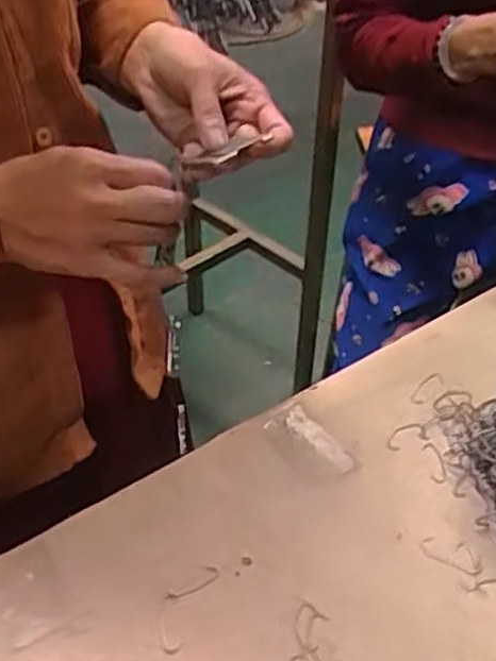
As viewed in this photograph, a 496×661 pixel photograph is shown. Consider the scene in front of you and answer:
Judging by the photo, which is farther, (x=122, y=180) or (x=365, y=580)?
(x=365, y=580)

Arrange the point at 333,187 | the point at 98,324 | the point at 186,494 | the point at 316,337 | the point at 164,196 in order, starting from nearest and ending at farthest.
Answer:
the point at 164,196, the point at 186,494, the point at 98,324, the point at 333,187, the point at 316,337

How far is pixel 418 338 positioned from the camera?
0.724m

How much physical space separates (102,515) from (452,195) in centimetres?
72.3

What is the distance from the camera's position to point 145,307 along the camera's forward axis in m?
0.678

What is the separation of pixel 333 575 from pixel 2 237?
0.314 metres

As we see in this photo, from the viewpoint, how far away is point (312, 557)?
21.11 inches

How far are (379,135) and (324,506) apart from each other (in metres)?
0.757

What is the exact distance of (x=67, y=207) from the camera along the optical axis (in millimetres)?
449

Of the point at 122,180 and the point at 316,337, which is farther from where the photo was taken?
the point at 316,337

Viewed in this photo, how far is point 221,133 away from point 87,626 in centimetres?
33.6

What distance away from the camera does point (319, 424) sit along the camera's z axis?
63.4 centimetres

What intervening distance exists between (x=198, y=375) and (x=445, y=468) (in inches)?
56.53

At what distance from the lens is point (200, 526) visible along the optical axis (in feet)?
1.816

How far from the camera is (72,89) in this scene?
0.530m

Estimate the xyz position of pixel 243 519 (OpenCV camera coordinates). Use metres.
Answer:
(-0.004, 0.140, 0.559)

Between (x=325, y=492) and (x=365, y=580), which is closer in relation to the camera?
(x=365, y=580)

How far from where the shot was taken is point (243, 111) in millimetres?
538

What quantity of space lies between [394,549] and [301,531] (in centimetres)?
6.7

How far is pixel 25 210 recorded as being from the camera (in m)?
0.453

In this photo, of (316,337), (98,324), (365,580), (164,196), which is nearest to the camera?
(164,196)

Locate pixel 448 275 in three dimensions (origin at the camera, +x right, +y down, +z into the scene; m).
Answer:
(0.290, -0.078, 1.114)

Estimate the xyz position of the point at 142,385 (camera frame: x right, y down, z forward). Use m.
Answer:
(-0.096, 0.050, 0.691)
